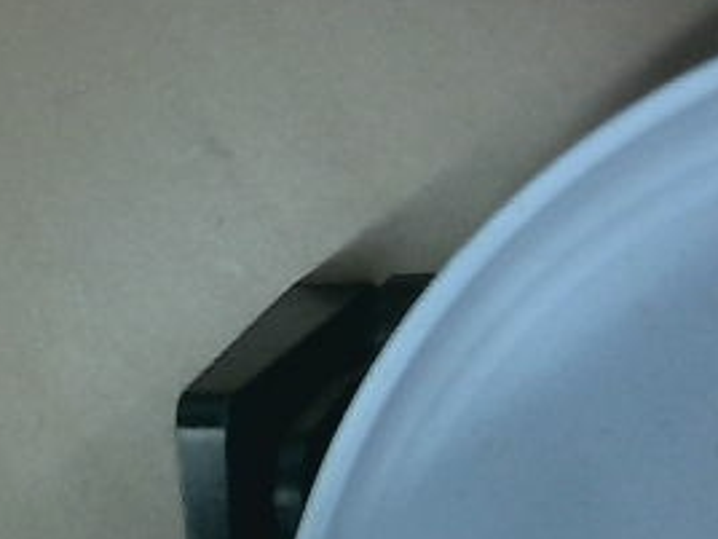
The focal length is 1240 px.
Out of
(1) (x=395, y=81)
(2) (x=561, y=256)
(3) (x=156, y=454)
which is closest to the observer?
(2) (x=561, y=256)

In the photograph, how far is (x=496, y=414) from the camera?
19.1 centimetres

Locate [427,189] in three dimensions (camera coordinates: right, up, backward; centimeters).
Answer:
(1.2, 1.5, -22.9)

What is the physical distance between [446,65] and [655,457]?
0.248 ft

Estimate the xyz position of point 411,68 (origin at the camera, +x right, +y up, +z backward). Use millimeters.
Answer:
(9, 36, -225)

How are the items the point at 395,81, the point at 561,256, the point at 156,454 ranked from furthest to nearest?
1. the point at 156,454
2. the point at 395,81
3. the point at 561,256

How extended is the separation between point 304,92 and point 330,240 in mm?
28

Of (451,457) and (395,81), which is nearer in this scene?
(451,457)

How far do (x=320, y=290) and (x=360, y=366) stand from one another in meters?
0.034

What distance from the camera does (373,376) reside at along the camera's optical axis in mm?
173

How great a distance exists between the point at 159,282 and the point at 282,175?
33mm

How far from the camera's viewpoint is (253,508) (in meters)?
0.170

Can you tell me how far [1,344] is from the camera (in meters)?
0.248

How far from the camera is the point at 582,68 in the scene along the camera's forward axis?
222 millimetres

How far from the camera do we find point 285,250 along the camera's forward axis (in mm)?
236

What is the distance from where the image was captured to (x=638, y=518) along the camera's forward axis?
0.206 m

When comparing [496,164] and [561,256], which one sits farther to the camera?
[496,164]

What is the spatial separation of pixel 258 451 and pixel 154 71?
0.090 meters

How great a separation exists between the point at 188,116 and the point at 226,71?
1.1 cm

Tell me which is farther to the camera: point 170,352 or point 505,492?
point 170,352

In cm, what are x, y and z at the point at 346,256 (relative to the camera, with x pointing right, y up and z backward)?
(-0.2, 0.3, -23.4)

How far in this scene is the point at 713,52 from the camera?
0.218m

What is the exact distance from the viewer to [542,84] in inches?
8.78
